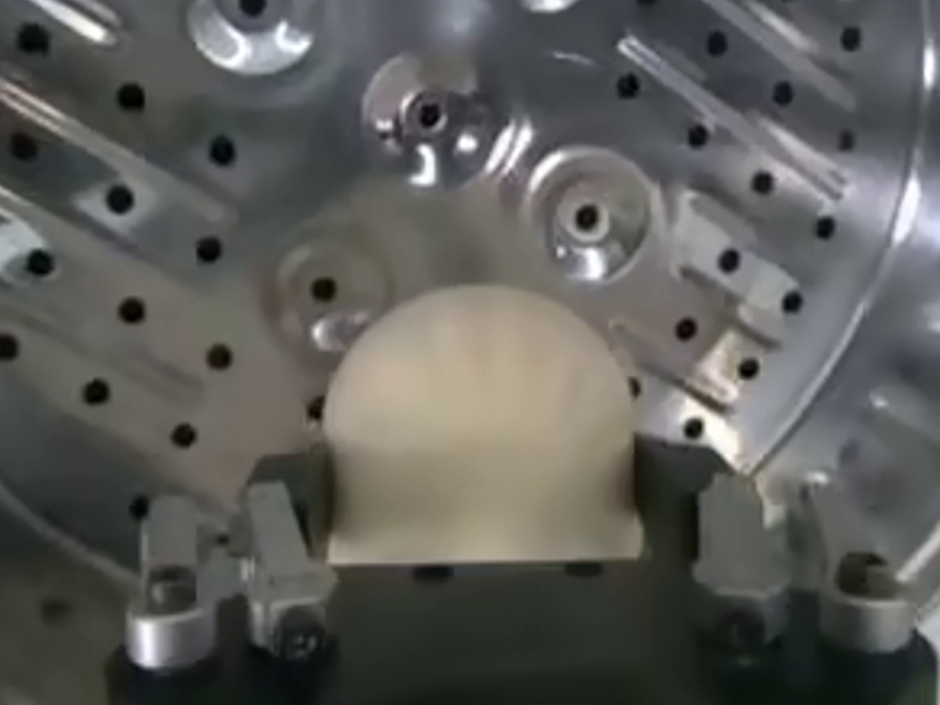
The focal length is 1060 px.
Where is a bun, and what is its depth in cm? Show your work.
Location: (484, 426)
Opposite edges: (323, 428), (635, 419)
Apparent size = √((635 − 323)² + (428 − 419)²) = 312 px
Actual size ≈ 6.7 cm
Distance from the camera = focal length × actual size ÷ apparent size = 1060 × 6.7 ÷ 312 = 22.8 cm
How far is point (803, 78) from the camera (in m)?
0.282
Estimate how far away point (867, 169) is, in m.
0.289
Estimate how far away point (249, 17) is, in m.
0.249
